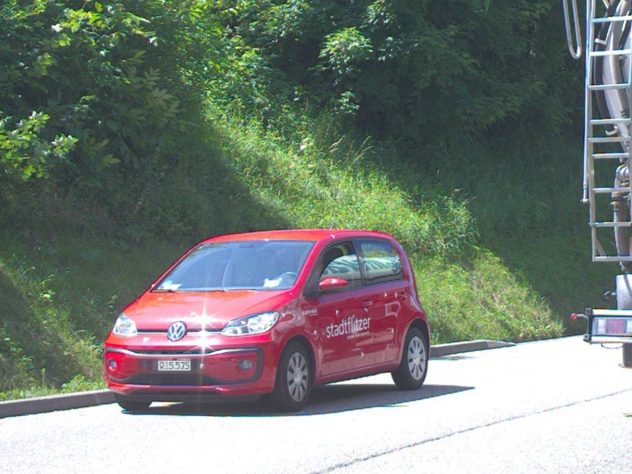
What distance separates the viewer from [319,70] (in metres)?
32.2

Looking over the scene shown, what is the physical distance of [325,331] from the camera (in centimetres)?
1674

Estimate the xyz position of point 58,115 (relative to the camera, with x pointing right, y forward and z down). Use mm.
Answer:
(-2775, 22323, -1306)

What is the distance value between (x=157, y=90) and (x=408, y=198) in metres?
7.19

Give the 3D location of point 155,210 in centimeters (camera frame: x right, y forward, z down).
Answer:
(-184, 2370, -30)

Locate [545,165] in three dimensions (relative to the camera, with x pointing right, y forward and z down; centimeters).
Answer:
(403, 3605, -124)

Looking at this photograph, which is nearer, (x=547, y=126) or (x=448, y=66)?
(x=448, y=66)

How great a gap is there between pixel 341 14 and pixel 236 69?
20.7 ft

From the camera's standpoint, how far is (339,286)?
17195mm

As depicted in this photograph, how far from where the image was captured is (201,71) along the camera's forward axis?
24.8 metres

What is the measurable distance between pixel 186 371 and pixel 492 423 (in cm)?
261

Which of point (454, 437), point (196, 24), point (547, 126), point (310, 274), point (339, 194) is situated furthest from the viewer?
point (547, 126)

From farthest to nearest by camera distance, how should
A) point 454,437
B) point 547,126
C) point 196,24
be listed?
point 547,126 > point 196,24 > point 454,437

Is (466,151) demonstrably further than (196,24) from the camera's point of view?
Yes

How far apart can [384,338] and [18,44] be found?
267 inches

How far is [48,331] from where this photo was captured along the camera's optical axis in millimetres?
19858

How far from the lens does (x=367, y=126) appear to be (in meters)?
31.8

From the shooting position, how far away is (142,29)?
75.5 feet

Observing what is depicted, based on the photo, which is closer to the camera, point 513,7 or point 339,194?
point 339,194

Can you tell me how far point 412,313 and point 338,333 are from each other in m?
1.43

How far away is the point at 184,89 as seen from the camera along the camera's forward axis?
980 inches

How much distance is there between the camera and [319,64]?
3260cm

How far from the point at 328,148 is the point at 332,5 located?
522 cm
